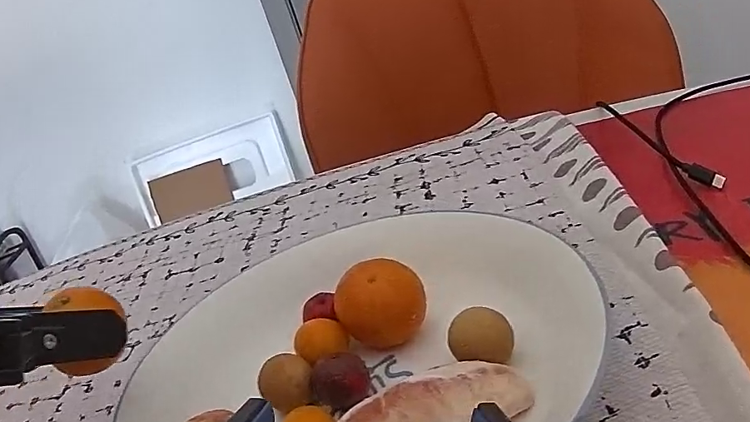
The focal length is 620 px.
Printing this photo line by line beginning at the top, would the small orange fruit at pixel (381,295) start printing earlier than the dark red fruit at pixel (340,382)? Yes
With image rows numbered from the top starting at zero, is the row number of the small orange fruit at pixel (381,295) larger than that of the dark red fruit at pixel (340,382)? No
